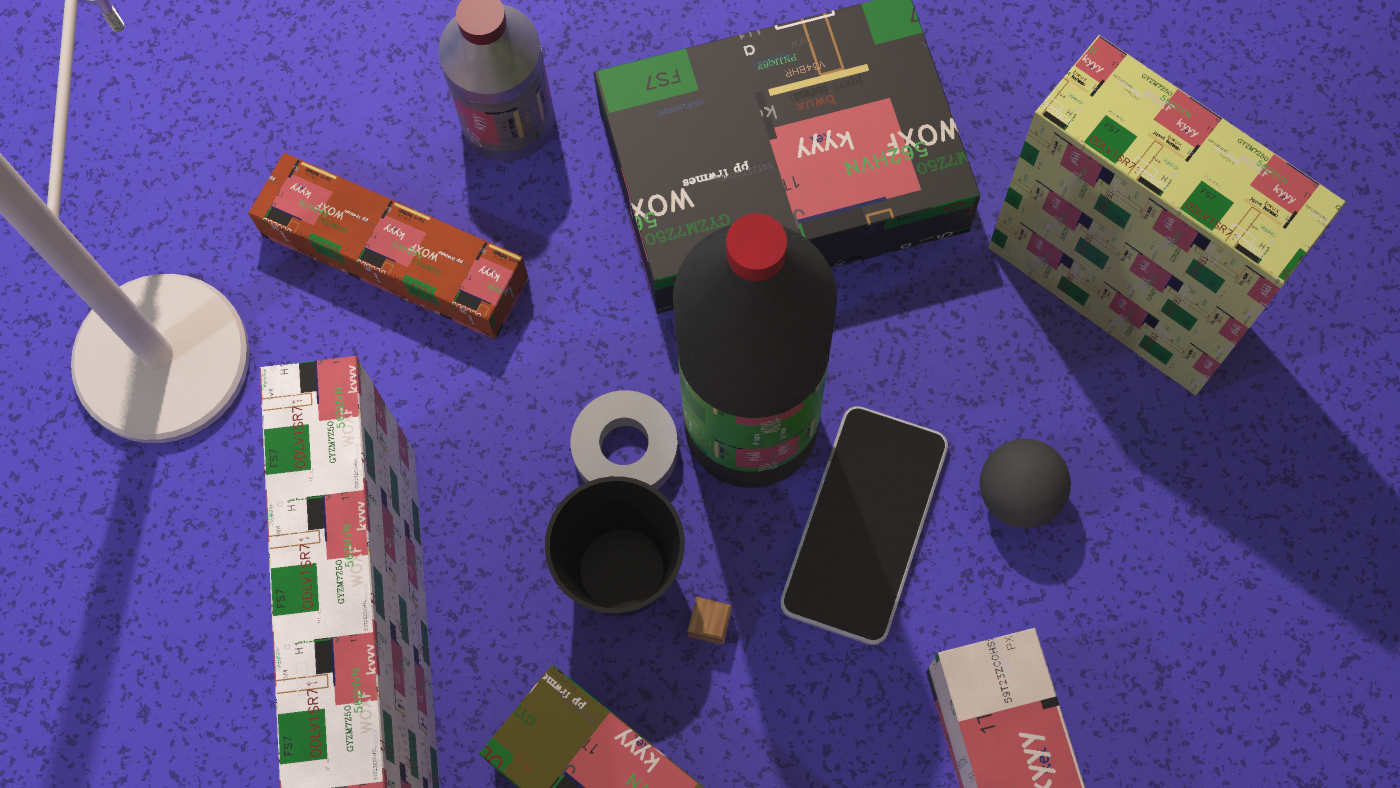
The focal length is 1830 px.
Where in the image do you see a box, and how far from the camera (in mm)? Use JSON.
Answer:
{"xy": [790, 139], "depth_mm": 1196}

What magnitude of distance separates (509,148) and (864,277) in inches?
10.07

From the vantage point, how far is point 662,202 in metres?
1.184

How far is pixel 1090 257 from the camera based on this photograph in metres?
1.144

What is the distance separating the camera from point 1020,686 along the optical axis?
1074mm

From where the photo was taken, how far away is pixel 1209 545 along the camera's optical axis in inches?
46.15

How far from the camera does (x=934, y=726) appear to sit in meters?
1.141

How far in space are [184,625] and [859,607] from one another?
1.409ft

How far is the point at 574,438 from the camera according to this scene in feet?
3.877

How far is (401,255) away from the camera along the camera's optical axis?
1200 millimetres

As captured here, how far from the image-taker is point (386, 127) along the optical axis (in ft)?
4.175

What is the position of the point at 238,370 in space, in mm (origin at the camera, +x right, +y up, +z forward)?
(-304, 15, 1206)

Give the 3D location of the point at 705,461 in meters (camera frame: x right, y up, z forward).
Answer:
(0.004, -0.043, 1.171)

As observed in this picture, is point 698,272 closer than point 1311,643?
Yes

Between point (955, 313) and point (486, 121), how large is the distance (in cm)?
33.6

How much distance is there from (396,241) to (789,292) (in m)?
0.365

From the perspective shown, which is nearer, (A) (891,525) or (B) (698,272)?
(B) (698,272)
